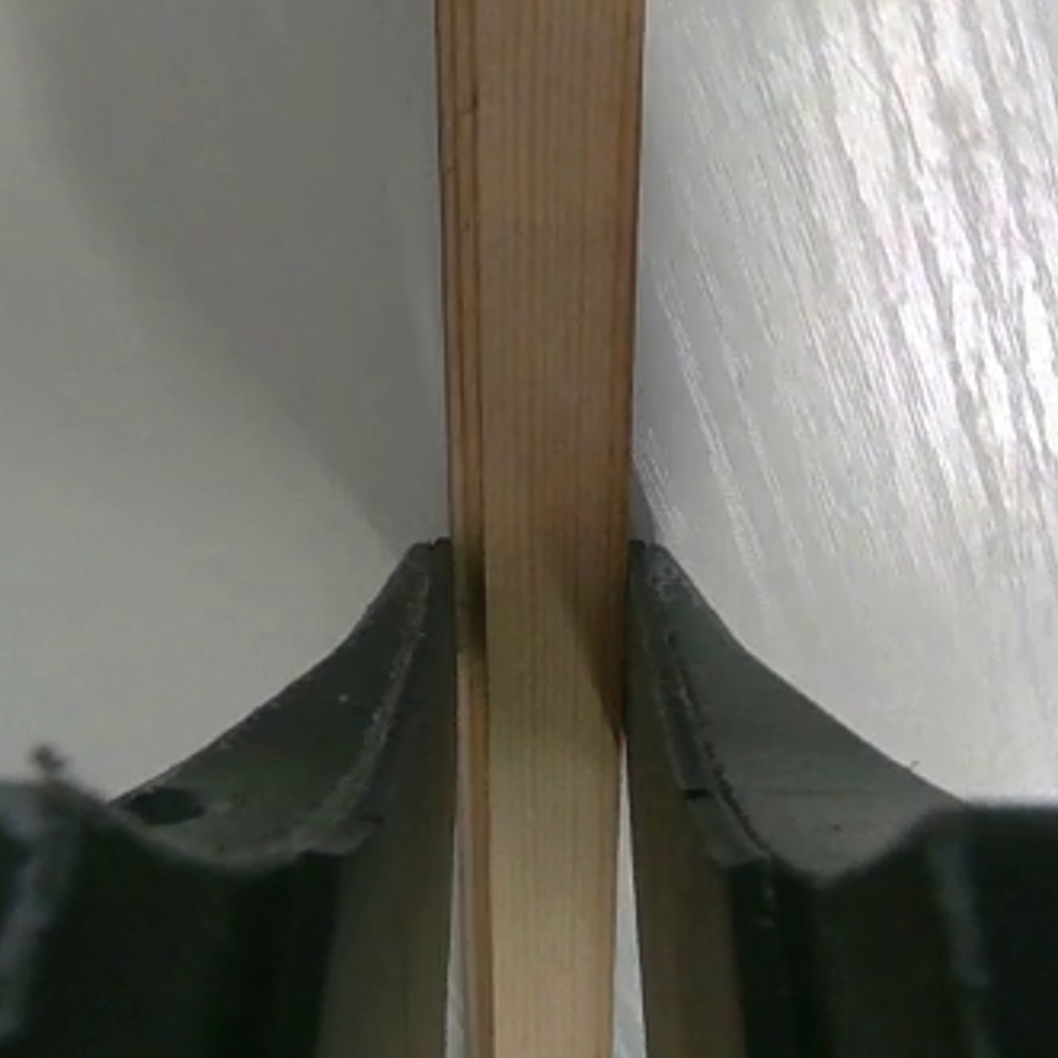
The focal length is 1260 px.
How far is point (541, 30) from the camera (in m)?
0.110
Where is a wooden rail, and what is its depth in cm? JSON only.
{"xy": [541, 142], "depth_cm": 11.3}
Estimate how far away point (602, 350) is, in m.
0.123
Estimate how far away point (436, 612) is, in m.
0.121
